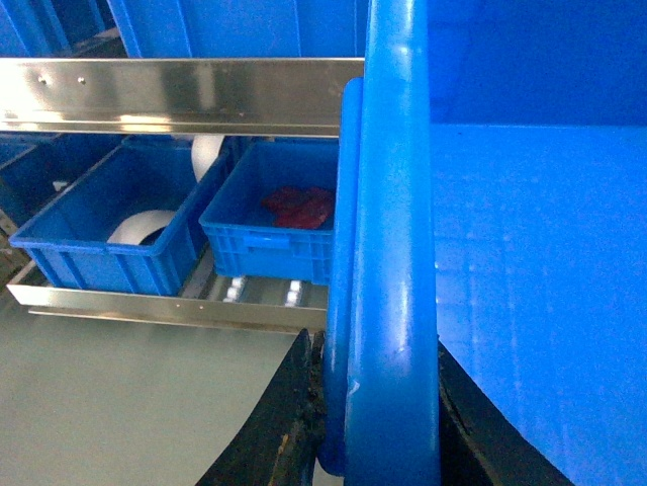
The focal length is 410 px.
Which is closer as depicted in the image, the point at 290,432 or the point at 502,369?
the point at 290,432

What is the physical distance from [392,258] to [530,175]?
239 mm

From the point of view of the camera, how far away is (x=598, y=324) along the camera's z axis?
23.7 cm

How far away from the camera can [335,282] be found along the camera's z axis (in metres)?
0.087

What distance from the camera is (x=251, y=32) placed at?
0.495 m

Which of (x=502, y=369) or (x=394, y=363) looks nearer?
(x=394, y=363)

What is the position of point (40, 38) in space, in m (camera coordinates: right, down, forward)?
(-0.543, -0.398, 0.753)

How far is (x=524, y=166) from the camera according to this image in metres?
0.283

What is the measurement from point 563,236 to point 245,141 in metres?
1.016

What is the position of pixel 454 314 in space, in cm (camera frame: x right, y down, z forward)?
(7.1, 3.6, 24.2)

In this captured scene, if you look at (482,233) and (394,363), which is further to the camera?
(482,233)

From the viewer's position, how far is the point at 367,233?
85 mm

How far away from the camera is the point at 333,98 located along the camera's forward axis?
1.511 feet

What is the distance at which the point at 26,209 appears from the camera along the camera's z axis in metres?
1.174

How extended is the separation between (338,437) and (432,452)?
17 millimetres

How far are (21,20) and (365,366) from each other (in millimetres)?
918

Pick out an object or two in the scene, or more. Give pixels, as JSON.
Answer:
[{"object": "white roll", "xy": [136, 225]}, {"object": "steel beam", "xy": [173, 96]}]

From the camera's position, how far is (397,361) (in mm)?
73
